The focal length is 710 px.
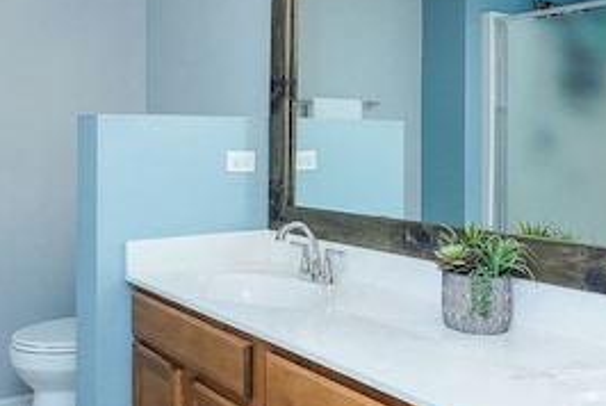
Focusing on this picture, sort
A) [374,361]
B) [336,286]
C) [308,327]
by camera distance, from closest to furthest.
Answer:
[374,361] → [308,327] → [336,286]

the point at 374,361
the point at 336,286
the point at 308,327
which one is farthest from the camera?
the point at 336,286

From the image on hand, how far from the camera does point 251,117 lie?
97.2 inches

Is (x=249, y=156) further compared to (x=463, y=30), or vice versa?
(x=249, y=156)

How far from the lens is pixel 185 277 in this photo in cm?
213

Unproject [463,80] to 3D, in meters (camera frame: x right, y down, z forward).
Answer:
(0.39, -0.31, 1.86)

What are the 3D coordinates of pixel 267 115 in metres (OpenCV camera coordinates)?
(-0.13, -0.30, 2.45)

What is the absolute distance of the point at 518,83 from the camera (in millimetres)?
1754

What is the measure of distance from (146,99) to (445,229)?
1824 millimetres

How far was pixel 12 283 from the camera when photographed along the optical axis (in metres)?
2.96

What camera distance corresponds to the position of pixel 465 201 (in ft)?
6.04

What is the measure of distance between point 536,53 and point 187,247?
3.81 ft

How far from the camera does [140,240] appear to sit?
217cm

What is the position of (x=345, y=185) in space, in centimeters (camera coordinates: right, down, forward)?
(12, -6, 221)

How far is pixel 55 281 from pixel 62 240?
7.3 inches

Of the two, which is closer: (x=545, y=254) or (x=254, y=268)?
(x=545, y=254)

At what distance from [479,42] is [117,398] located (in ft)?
4.81

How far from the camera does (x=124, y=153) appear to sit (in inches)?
82.6

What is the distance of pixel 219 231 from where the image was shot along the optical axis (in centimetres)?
235

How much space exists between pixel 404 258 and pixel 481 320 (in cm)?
40

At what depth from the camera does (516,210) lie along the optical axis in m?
1.75

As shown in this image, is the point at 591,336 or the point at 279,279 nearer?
the point at 591,336

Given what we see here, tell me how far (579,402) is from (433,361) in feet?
0.85
